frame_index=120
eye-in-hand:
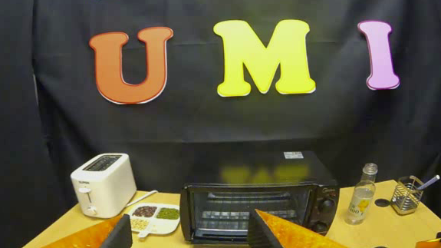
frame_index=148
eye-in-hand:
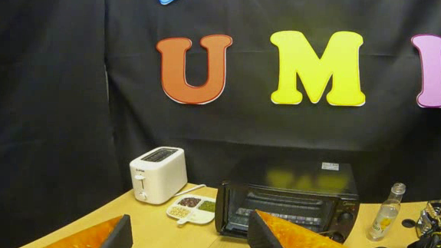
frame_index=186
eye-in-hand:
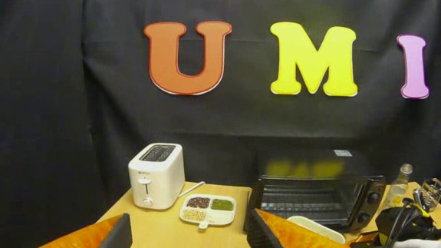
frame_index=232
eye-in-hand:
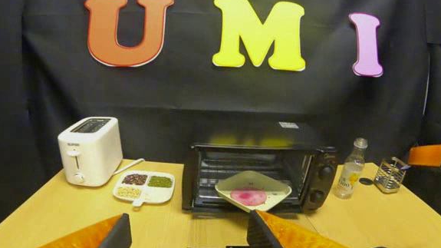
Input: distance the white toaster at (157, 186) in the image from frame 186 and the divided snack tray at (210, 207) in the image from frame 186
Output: Around 0.158 m, point to point.
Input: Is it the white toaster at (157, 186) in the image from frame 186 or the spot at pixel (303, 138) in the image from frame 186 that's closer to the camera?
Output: The closer one is the white toaster at (157, 186) in the image from frame 186.
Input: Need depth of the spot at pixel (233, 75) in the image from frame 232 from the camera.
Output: About 0.788 m from the camera.
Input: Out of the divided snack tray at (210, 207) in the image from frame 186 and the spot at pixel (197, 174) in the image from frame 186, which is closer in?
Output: the divided snack tray at (210, 207) in the image from frame 186
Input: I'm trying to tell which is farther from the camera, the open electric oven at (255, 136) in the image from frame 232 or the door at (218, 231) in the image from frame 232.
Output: The open electric oven is deeper.
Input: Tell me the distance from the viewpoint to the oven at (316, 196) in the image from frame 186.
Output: Maybe 0.633 m.
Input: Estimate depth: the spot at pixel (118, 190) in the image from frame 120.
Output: I'd estimate 0.622 m.
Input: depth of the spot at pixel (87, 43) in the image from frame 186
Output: 0.719 m, roughly.
